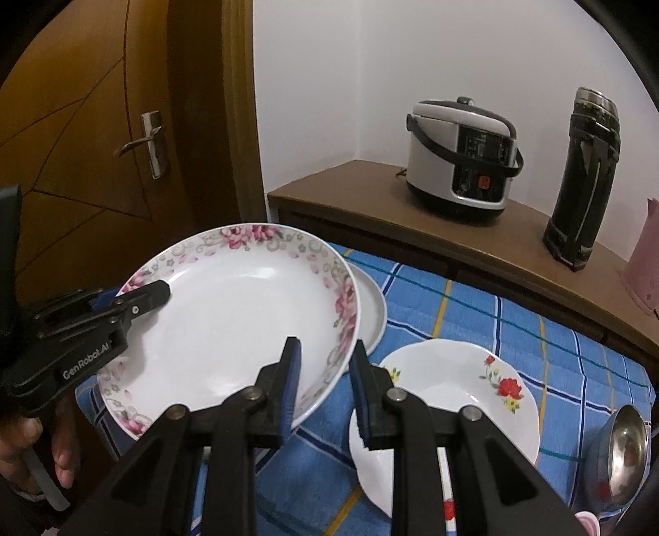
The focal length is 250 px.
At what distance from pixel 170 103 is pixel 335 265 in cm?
53.9

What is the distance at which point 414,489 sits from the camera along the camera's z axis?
0.125 feet

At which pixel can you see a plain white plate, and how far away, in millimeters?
[373,309], 292 millimeters

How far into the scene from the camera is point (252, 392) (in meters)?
0.073

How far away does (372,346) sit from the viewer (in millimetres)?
241

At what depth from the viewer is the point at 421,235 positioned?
355mm

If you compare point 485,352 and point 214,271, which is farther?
point 485,352

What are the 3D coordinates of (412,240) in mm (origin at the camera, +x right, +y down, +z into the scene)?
(139, -64, 366)

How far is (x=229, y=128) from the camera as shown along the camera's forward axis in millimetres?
337

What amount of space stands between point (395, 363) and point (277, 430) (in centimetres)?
16.7

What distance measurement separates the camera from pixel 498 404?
0.173 metres

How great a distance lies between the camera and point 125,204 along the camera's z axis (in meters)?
0.389

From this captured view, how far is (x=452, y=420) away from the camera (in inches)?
2.51

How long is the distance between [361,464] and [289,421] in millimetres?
112

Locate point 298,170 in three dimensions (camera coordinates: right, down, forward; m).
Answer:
(-0.053, -0.253, 0.531)

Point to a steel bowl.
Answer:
(622, 454)

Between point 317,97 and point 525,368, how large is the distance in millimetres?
639

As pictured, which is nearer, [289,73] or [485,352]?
[485,352]

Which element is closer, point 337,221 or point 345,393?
point 345,393
